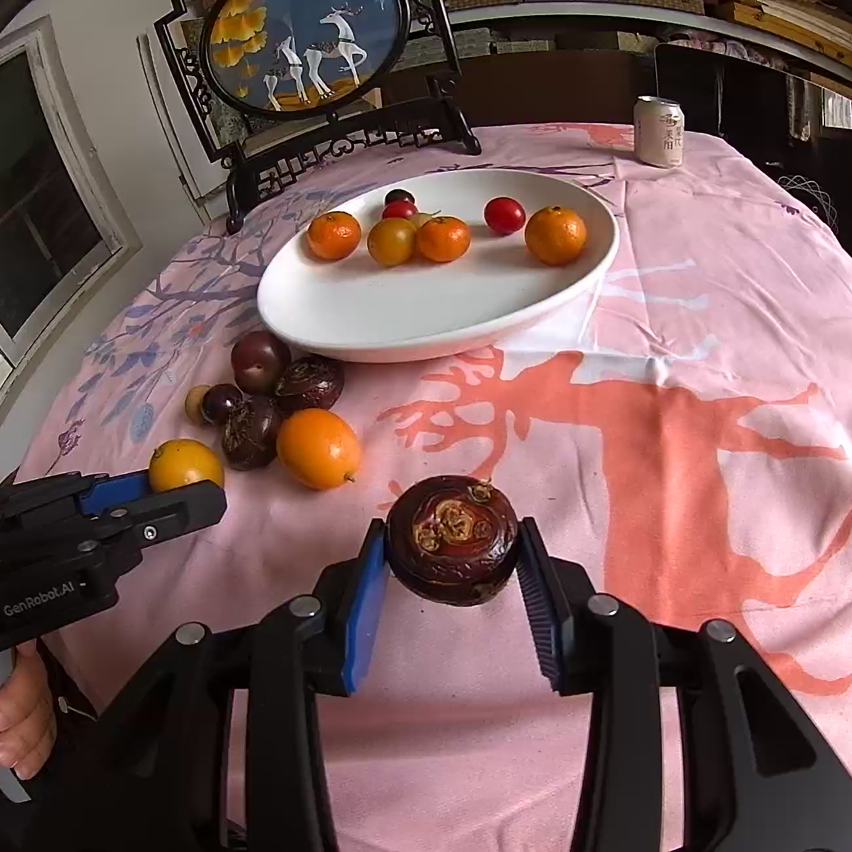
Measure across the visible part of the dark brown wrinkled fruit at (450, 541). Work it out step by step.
Physical span ≈ 3.8 cm
Edge pixels: (446, 604), (456, 475)
Span in pixels = √((456 − 446)² + (604 − 475)²) = 129 px
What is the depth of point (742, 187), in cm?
30.6
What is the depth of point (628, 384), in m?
0.186
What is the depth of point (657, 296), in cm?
22.1
